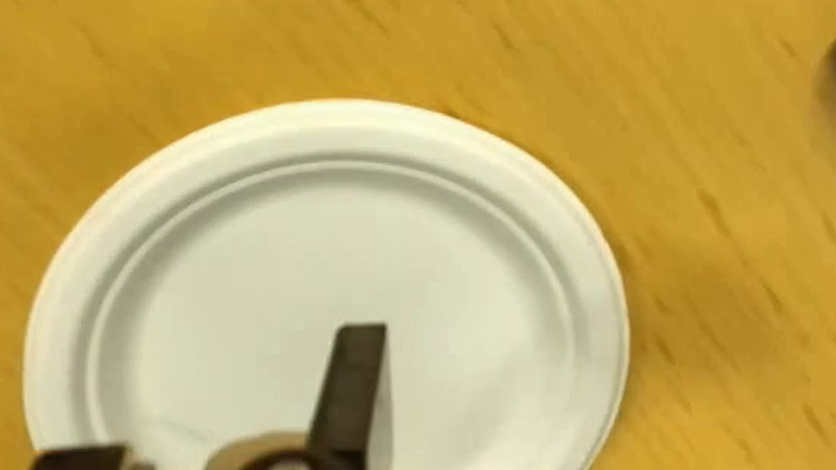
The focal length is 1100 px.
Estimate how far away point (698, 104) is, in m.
0.313
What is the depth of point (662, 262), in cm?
33.4
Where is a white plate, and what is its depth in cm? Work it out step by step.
Location: (333, 213)
Endpoints: (41, 286), (627, 335)
Span in pixels = √((627 − 41)² + (335 − 286)²) = 588 px
True span ≈ 16.6 cm
Distance = focal length × true span / span in pixels = 1100 × 16.6 / 588 = 31.1 cm
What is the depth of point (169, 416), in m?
0.330
